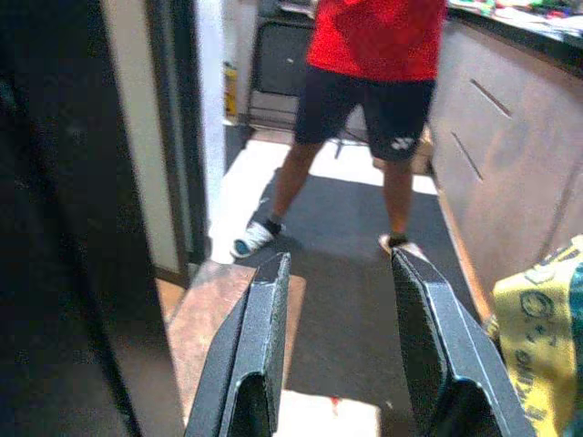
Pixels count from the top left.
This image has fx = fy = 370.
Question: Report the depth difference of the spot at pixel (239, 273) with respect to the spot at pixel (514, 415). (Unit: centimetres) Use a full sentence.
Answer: The front-to-back separation from the spot at pixel (514, 415) back to the spot at pixel (239, 273) is 123 centimeters.

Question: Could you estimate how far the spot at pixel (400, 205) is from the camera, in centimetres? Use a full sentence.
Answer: The depth of the spot at pixel (400, 205) is 134 centimeters.

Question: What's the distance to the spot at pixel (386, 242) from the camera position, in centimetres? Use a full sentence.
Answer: The range from the camera to the spot at pixel (386, 242) is 146 centimeters.

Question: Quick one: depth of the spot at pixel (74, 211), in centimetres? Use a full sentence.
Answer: Measured from the camera, the spot at pixel (74, 211) is 26 centimeters away.

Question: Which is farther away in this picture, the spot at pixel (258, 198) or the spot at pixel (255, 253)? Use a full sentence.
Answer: Between the spot at pixel (258, 198) and the spot at pixel (255, 253), the more distant from the lens is the spot at pixel (258, 198).

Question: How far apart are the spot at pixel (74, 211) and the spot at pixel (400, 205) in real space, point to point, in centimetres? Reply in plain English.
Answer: Straight-line distance, the spot at pixel (74, 211) to the spot at pixel (400, 205): 121 centimeters.

